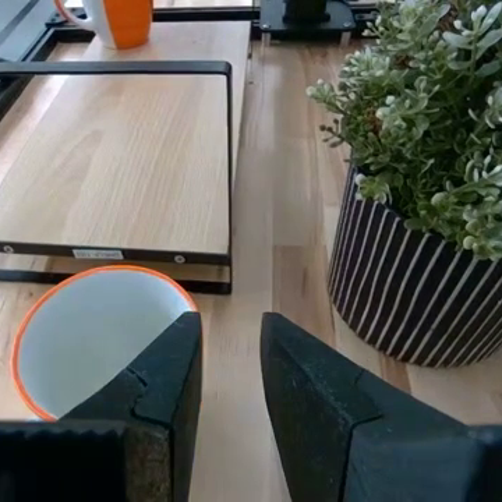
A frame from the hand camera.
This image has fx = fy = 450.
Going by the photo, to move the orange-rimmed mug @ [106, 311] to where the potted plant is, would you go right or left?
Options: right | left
right
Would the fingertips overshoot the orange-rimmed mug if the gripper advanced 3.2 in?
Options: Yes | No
No
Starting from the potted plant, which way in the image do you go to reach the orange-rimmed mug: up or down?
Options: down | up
down
